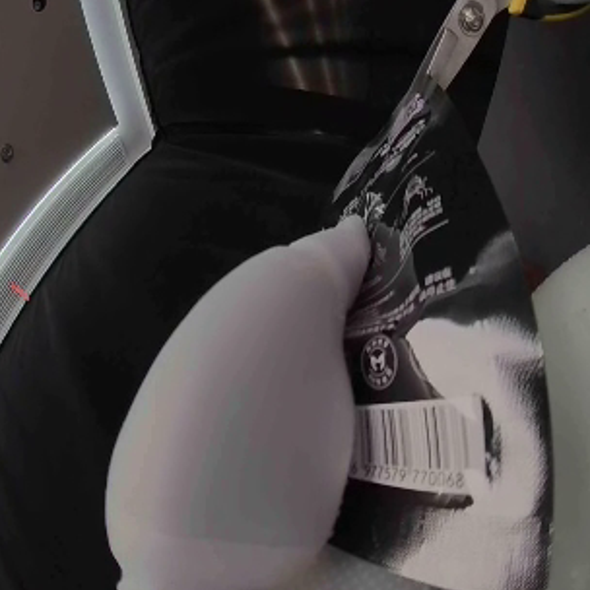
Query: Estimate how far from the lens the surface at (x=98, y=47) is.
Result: about 74.7 centimeters
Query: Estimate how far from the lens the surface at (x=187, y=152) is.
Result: about 116.7 centimeters
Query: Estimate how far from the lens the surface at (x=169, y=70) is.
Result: about 95.1 centimeters
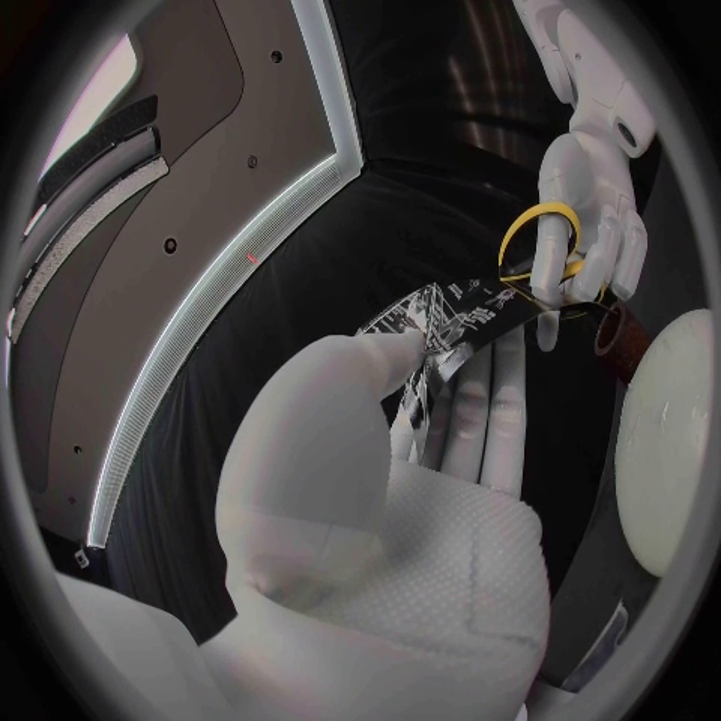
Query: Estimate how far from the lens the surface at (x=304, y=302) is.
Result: about 88.8 centimeters
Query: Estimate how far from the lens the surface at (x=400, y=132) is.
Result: about 88.5 centimeters
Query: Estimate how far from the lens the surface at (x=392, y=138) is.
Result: about 93.7 centimeters
